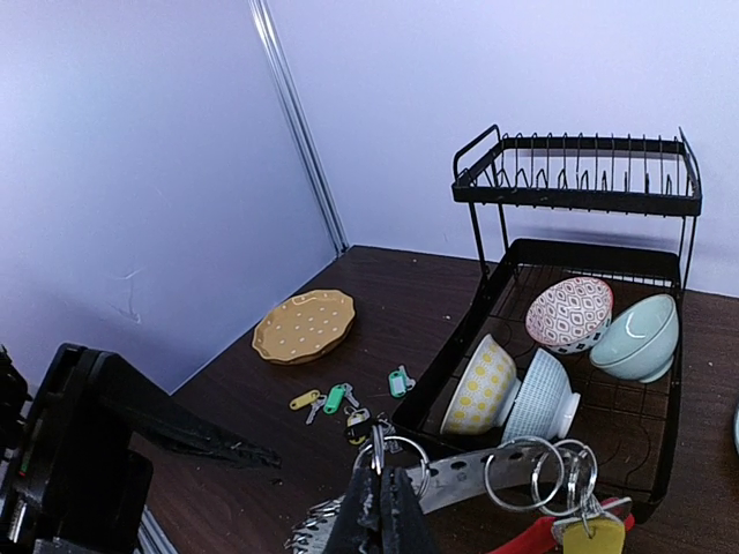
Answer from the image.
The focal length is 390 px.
(1) Is point [301, 311] further back in the scene than point [76, 397]? Answer yes or no.
Solution: Yes.
(2) point [307, 122] vs point [591, 448], which is further away
Solution: point [307, 122]
(3) So how far away from us is point [87, 366] in this picture? Use mm. Roughly is fine. Digits only.
Solution: 124
